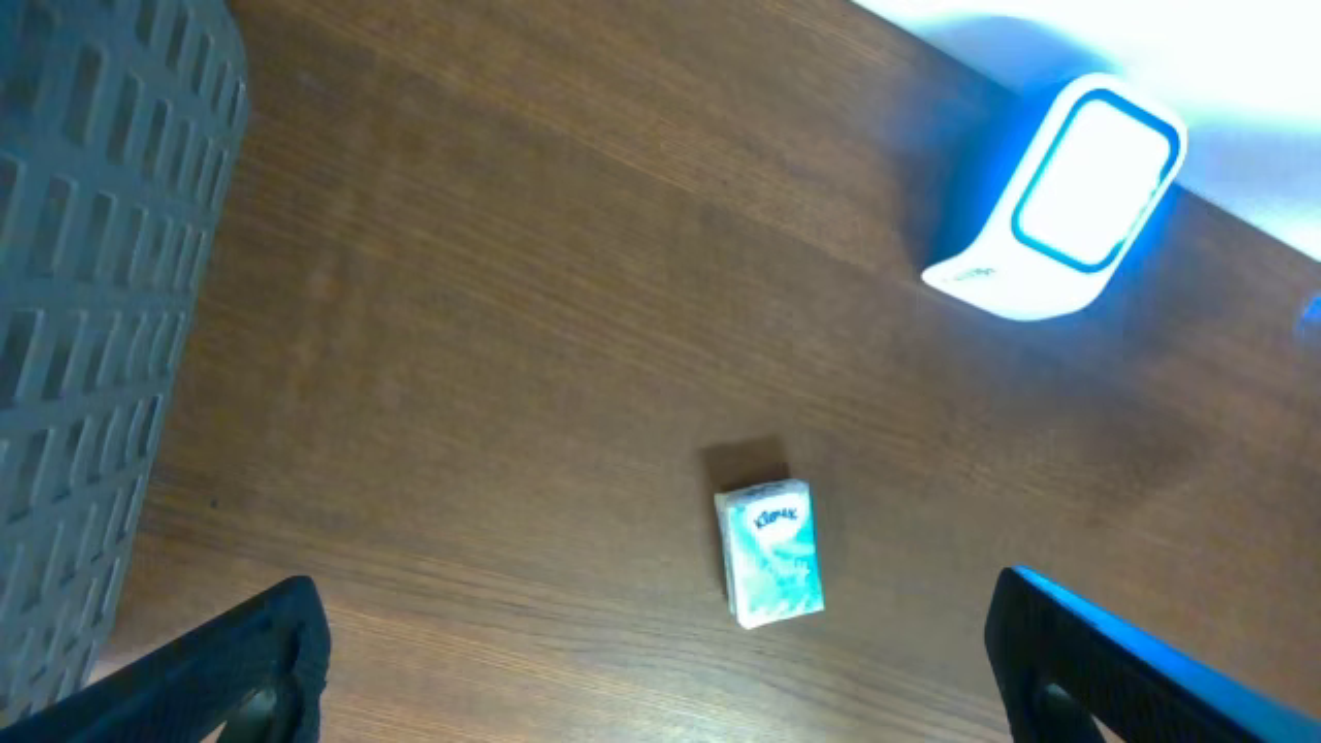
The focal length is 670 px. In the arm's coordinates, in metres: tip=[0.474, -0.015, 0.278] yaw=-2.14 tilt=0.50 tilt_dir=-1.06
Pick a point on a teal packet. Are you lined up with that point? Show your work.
Teal packet: at (768, 525)
Spot straight below the gripper: (532, 421)
Gap right in the picture: about 0.130 m
Gap up in the picture: about -0.058 m
Picture right, in the arm's axes = (cos(yaw), sin(yaw)) = (cos(-2.14), sin(-2.14)) = (-0.539, -0.842)
Picture up, in the arm's axes = (-sin(yaw), cos(yaw)) = (0.842, -0.539)
Move = gap right * picture right + gap up * picture up = 0.130 * (-0.539, -0.842) + (-0.058) * (0.842, -0.539) = (-0.119, -0.078) m
New position = tip + move = (0.474, -0.015) + (-0.119, -0.078) = (0.355, -0.093) m
Distance to move = sqrt((-0.119)^2 + (-0.078)^2) = 0.142 m
Lined up (within 0.02 m)? 0.142 >= 0.02, so no
